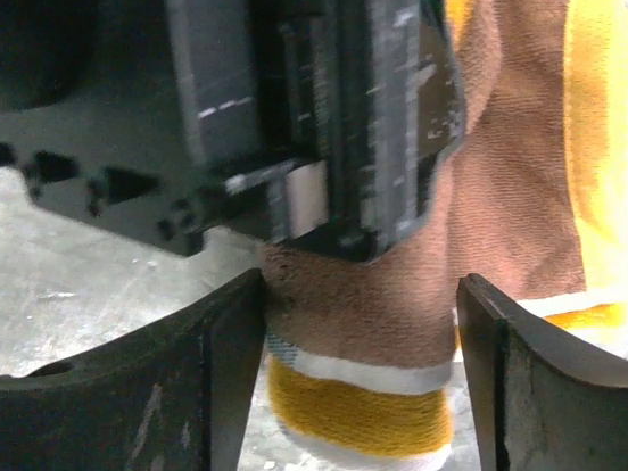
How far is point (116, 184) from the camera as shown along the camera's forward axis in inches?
3.01

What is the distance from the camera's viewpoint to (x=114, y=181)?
7.6 centimetres

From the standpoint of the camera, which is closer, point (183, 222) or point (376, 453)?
point (183, 222)

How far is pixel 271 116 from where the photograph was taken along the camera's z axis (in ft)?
0.221

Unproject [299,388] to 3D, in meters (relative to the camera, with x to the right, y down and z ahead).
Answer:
(-0.003, 0.043, 0.143)

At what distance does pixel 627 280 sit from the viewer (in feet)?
0.528

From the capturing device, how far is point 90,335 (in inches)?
6.65

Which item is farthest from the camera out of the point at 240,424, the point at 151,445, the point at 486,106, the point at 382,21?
the point at 486,106

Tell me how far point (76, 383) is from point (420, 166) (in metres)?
0.072

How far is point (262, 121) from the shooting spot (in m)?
0.065

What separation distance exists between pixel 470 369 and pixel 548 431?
62mm

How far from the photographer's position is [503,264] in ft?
0.526

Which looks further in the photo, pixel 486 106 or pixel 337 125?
pixel 486 106

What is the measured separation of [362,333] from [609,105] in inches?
3.90

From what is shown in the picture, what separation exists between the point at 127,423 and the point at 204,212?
0.034 meters

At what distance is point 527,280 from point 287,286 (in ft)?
0.276

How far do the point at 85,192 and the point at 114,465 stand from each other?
0.144 ft

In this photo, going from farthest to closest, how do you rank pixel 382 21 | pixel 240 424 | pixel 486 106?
1. pixel 486 106
2. pixel 240 424
3. pixel 382 21

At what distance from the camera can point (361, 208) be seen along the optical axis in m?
0.067

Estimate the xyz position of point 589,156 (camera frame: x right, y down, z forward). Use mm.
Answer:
(85, -24, 142)

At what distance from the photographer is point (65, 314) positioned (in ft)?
0.549

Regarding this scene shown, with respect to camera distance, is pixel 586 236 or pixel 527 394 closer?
pixel 527 394

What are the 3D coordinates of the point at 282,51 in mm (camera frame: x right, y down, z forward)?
(-4, -24, 64)
